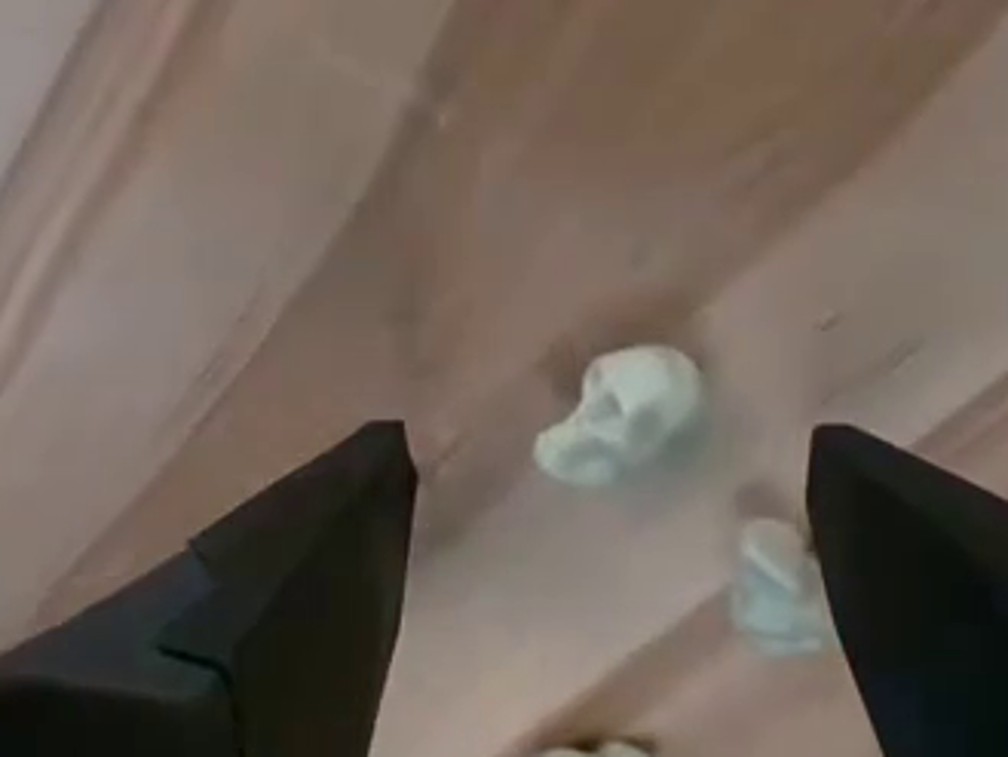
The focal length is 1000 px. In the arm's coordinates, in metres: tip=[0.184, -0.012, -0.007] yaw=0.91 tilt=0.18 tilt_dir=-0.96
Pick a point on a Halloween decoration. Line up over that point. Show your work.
Halloween decoration: at (617, 409)
Going straight down, the gripper lands at: (622, 414)
Offset right in the image ≈ 0.000 m
Offset up in the image ≈ 0.000 m
Image right, in the arm's axes = (cos(yaw), sin(yaw)) = (cos(0.91), sin(0.91)) = (0.614, 0.790)
Image up, in the arm's axes = (-sin(yaw), cos(yaw)) = (-0.790, 0.614)
Move = offset right * image right + offset up * image up = 0.000 * (0.614, 0.790) + 0.000 * (-0.790, 0.614) = (0.000, 0.000) m
Goal = tip + move = (0.184, -0.012) + (0.000, 0.000) = (0.184, -0.012) m
Distance to move = sqrt(0.000^2 + 0.000^2) = 0.000 m
Lined up before the move (within 0.02 m)? 0.000 < 0.02, so yes
